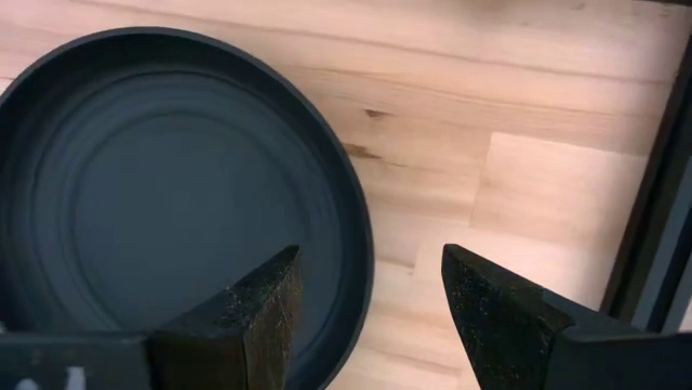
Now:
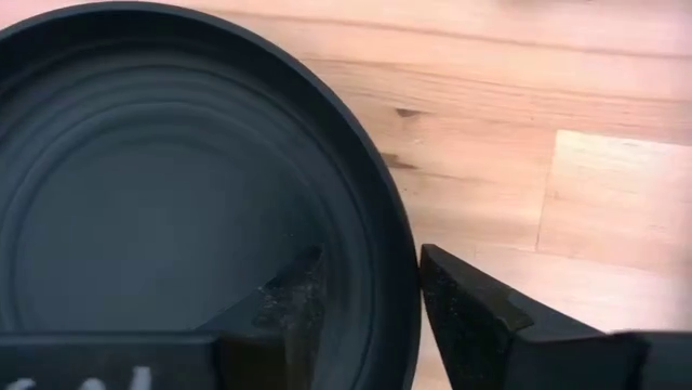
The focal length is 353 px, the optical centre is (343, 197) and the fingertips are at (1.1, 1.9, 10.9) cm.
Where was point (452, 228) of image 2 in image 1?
[406, 206]
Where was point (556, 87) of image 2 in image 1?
[494, 96]
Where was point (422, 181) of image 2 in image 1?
[385, 168]
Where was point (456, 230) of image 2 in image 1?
[409, 207]
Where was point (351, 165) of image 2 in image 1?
[327, 156]
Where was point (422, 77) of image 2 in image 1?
[388, 84]
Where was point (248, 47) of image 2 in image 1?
[239, 61]
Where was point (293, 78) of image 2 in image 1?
[279, 88]
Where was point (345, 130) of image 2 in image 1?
[320, 133]
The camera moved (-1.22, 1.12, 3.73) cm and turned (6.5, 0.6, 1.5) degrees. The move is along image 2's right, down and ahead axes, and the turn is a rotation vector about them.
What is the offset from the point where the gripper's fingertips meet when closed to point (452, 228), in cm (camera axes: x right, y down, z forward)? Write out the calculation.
Same point in image 1: (406, 206)
Lens distortion: small
With the camera's turn undone = (406, 206) rotated by (-6.5, -0.6, -1.5) degrees = (403, 245)
Disparity in x = 403 - 452 = -49 px
Pixels from centre = 403 - 343 = 60 px
Depth = (focal length * move right - pixels from centre * move ahead) / disparity = (353 * (-1.22) - 60 * 3.73) / (-49) = (-430.66 - 223.8) / (-49) = -654.46 / (-49) = 13.4 cm
Right of the camera = (x - centre x) * depth / focal length = (452 - 343) * 13.4 / 353 = 4.1 cm
Down from the camera = (y - centre y) * depth / focal length = (228 - 197) * 13.4 / 353 = 1.2 cm
From the fingertips = (right, down, depth) - fingertips = (4.1, 1.2, 13.4) - (1.1, 1.9, 10.9) = (3.0, -0.7, 2.5) cm
Between the fingers? no
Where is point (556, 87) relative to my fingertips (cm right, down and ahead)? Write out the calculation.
Same point in image 1: (494, 96)
Lens distortion: small
With the camera's turn undone = (494, 96) rotated by (-6.5, -0.6, -1.5) degrees = (484, 135)
Disparity in x = 484 - 556 = -72 px
Pixels from centre = 484 - 343 = 141 px
Depth = (focal length * move right - pixels from centre * move ahead) / disparity = (353 * (-1.22) - 141 * 3.73) / (-72) = (-430.66 - 525.93) / (-72) = -956.59 / (-72) = 13.3 cm
Right of the camera = (x - centre x) * depth / focal length = (556 - 343) * 13.3 / 353 = 8.0 cm
Down from the camera = (y - centre y) * depth / focal length = (87 - 197) * 13.3 / 353 = -4.1 cm
From the fingertips = (right, down, depth) - fingertips = (8.0, -4.1, 13.3) - (1.1, 1.9, 10.9) = (6.9, -6.0, 2.4) cm
Between the fingers? no
